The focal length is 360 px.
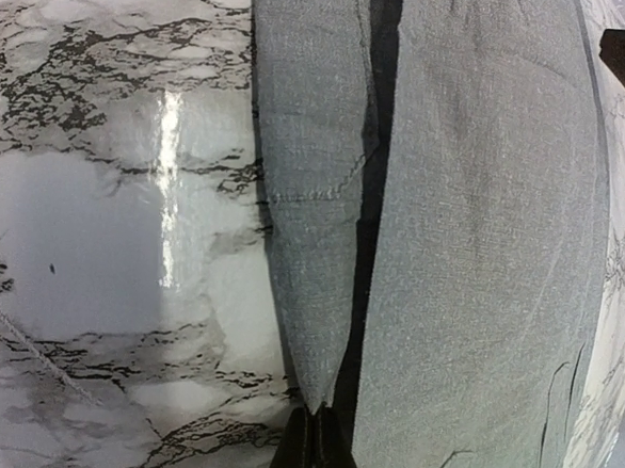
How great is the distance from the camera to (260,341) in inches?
3.49

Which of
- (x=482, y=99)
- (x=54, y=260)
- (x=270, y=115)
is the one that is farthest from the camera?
(x=482, y=99)

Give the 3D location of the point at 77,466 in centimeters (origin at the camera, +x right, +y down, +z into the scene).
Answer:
(-6.0, 5.9, 6.5)

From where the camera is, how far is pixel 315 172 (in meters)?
0.093

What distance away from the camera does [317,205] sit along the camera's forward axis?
0.307 feet

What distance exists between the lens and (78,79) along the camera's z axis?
0.064 metres

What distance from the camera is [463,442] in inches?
5.09

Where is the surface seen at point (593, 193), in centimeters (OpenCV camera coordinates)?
(19.0, -2.8, 19.1)

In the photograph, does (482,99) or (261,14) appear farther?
(482,99)

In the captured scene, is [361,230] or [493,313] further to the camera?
[493,313]

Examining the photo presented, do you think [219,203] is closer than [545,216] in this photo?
Yes

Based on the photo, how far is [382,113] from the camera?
10.2cm

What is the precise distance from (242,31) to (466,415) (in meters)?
0.159

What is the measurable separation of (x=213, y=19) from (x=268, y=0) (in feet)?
0.057

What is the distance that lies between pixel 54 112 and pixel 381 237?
3.61 inches

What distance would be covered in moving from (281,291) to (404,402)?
6.2 cm

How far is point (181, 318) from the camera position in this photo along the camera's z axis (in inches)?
3.10

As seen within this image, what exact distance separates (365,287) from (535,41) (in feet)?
0.562

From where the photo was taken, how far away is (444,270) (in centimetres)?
11.5

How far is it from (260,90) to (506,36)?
12.9cm

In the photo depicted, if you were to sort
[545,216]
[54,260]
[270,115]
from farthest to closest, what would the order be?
[545,216] → [270,115] → [54,260]

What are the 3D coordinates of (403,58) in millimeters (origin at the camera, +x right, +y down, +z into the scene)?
(30, -57, 105)

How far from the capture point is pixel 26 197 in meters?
0.060
